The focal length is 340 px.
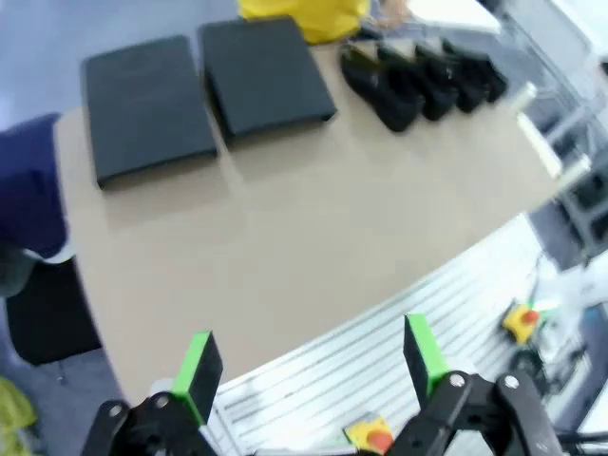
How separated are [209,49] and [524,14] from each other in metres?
4.20

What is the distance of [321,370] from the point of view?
0.65 m

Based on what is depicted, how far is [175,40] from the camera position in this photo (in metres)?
0.54

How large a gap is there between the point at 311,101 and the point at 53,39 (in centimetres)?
227.8

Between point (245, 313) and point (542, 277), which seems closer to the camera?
point (245, 313)

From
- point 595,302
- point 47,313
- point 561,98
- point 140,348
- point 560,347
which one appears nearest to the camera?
point 140,348

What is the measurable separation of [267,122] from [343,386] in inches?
20.87

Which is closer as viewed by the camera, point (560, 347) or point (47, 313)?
point (560, 347)

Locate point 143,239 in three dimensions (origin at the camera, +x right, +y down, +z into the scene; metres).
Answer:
(-0.271, 0.011, 0.522)

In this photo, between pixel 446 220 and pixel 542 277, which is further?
pixel 542 277

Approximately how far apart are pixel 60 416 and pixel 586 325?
315.5cm

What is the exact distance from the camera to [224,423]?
1.869 ft

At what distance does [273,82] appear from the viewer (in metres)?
0.60

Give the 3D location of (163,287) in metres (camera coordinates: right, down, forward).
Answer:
(-0.227, 0.085, 0.503)

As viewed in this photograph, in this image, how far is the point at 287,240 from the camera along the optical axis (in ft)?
1.92

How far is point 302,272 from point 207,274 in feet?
0.51

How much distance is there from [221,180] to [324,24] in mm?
542

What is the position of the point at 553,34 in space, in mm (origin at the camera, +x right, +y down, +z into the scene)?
(2727, -2217, 2679)

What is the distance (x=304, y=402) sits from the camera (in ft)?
2.04

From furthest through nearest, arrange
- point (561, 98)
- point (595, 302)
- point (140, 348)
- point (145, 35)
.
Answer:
point (561, 98), point (145, 35), point (595, 302), point (140, 348)

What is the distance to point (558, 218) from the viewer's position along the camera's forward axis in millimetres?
2096

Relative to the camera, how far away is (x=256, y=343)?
1.669 ft

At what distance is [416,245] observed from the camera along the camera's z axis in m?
0.65
